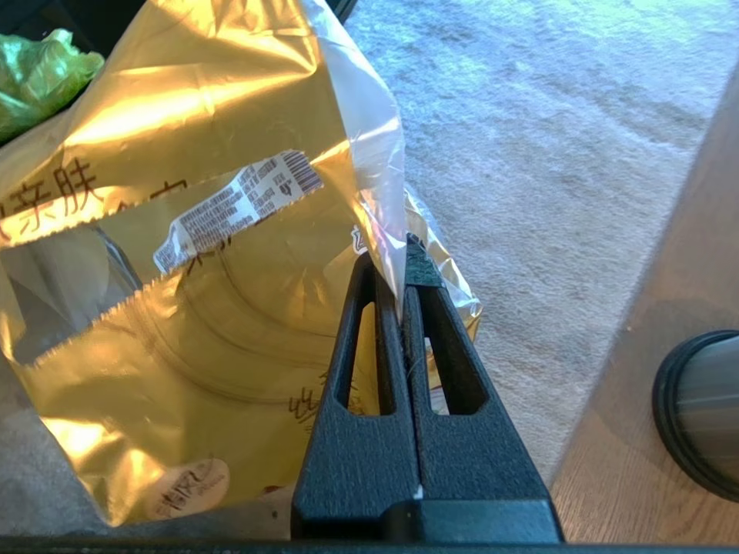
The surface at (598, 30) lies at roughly 903 millimetres from the camera.
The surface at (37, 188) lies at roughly 117 millimetres from the camera.
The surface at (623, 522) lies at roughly 660 millimetres from the camera.
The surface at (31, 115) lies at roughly 329 millimetres from the camera.
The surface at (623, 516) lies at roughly 662 millimetres from the camera.
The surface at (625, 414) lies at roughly 700 millimetres from the camera.
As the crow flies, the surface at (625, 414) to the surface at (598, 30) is 670 millimetres.
